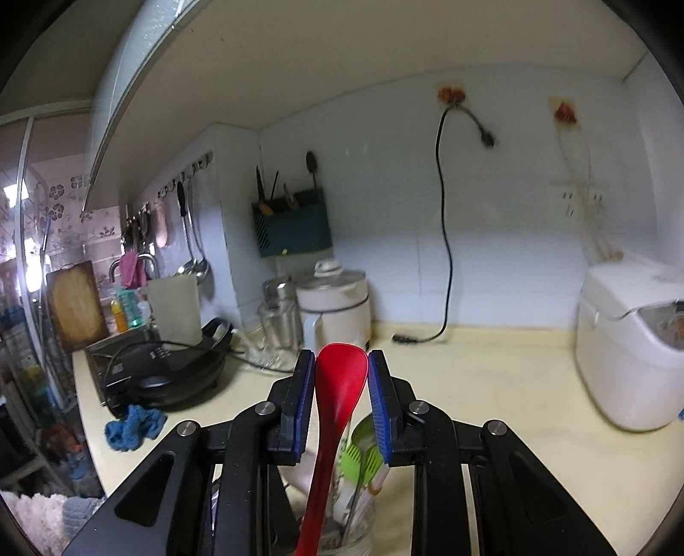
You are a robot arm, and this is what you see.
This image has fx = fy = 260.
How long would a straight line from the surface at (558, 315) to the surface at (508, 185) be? 31.1 cm.
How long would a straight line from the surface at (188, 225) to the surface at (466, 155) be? 81.9 cm.
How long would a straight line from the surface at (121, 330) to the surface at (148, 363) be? 92.4 cm.
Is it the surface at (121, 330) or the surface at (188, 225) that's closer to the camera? The surface at (188, 225).
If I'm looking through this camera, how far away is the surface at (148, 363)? 44.4 cm.
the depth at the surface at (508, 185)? 43.9 cm.
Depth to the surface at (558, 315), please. 44.2 cm.
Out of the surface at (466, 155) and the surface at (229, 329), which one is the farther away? The surface at (229, 329).
